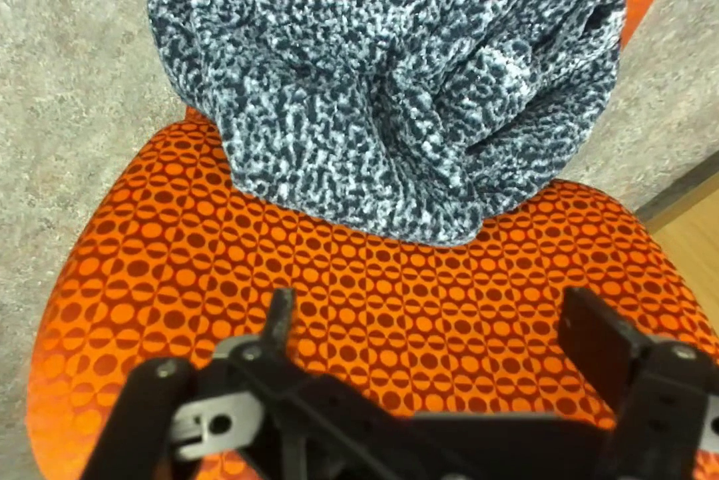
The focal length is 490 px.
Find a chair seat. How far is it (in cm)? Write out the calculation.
Pixel: (425, 325)
Opposite edges: (47, 304), (656, 244)
Span in pixels = sqrt((656 - 47)^2 + (304 - 244)^2) = 612 px
Actual span: about 45.9 cm
Depth = focal length * actual span / span in pixels = 490 * 45.9 / 612 = 36.8 cm
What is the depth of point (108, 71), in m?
1.056
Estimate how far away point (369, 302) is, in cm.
34.7
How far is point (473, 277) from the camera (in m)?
0.378
